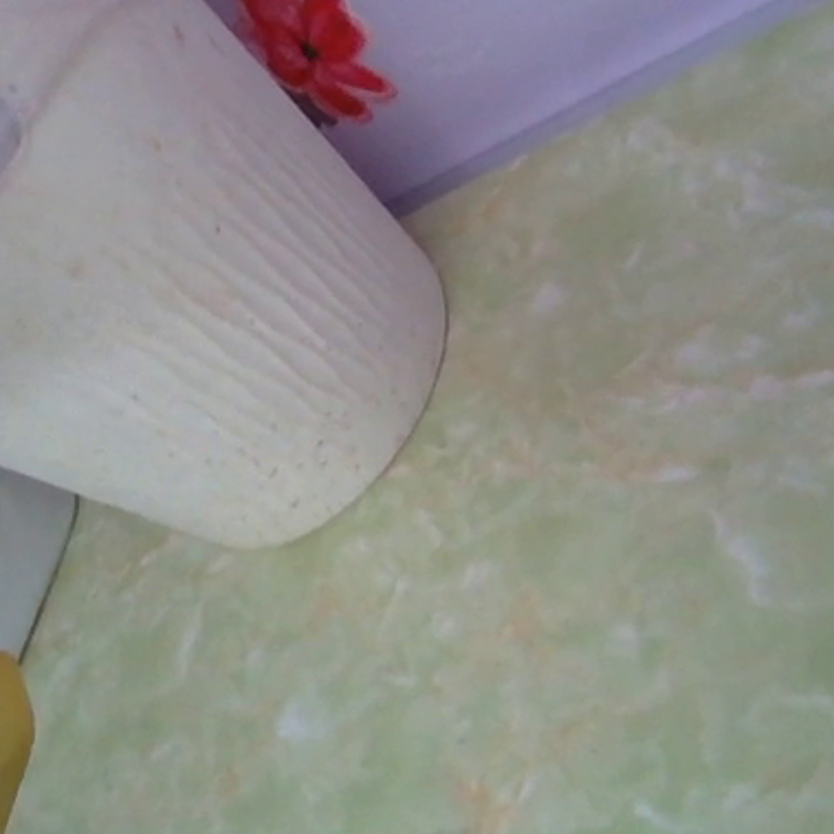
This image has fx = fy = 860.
### The bin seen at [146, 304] right of the gripper? Return a boolean.
false

### what's the forward distance to the bin from the fingertips along the gripper's axis
24.0 centimetres in the pointing direction.

